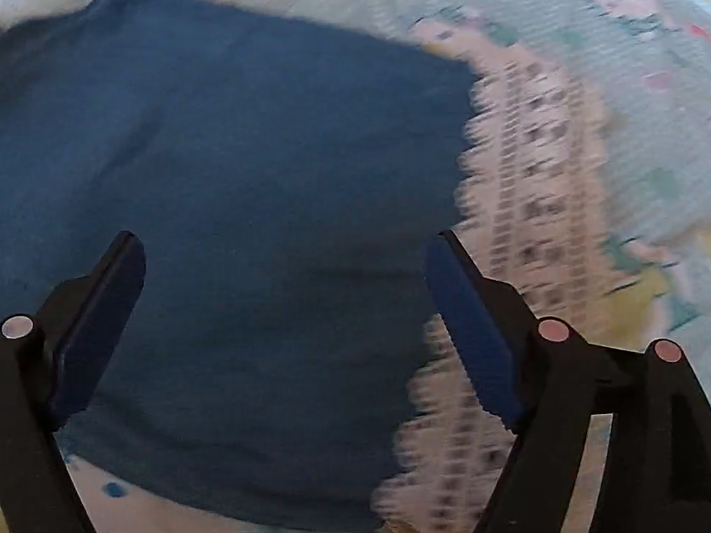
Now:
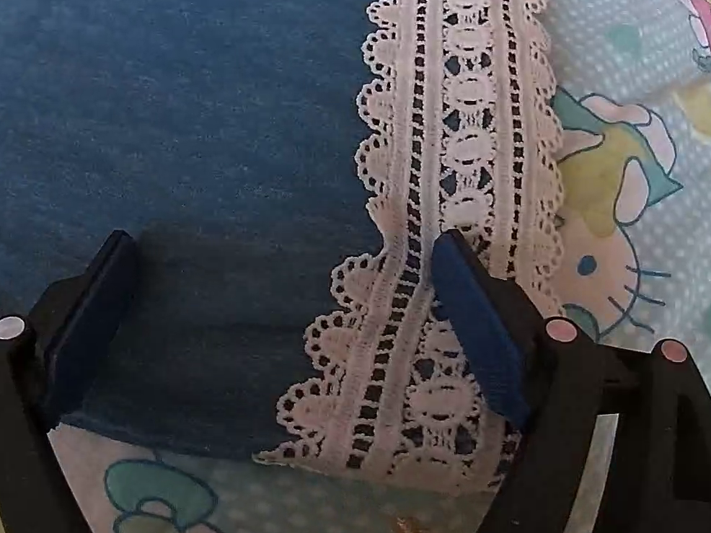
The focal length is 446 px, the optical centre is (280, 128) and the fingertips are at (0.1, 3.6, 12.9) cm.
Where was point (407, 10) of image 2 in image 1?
[493, 160]
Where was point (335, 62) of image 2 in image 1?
[431, 205]
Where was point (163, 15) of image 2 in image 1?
[266, 143]
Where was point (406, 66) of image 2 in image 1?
[490, 209]
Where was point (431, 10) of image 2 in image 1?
[514, 161]
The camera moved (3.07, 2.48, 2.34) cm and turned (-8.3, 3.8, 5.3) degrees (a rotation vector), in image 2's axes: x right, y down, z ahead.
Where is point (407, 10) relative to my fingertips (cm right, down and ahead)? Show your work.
Same point in image 1: (493, 160)
Lens distortion: too large to triangulate
Estimated depth ≈ 14.8 cm
Right of the camera ≈ 4.5 cm
Down from the camera ≈ -4.1 cm
From the fingertips = (right, down, depth) - fingertips = (4.5, -4.1, 14.8) - (0.1, 3.6, 12.9) = (4.4, -7.7, 1.9) cm
Between the fingers? no
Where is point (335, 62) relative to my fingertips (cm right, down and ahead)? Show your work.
Same point in image 1: (431, 205)
Lens distortion: too large to triangulate
Estimated depth ≈ 14.2 cm
Right of the camera = (x - centre x) × depth / focal length = (335 - 280) × 14.2 / 446 = 1.8 cm
Down from the camera = (y - centre y) × depth / focal length = (62 - 128) × 14.2 / 446 = -2.1 cm
From the fingertips = (right, down, depth) - fingertips = (1.8, -2.1, 14.2) - (0.1, 3.6, 12.9) = (1.7, -5.7, 1.3) cm
Between the fingers? no
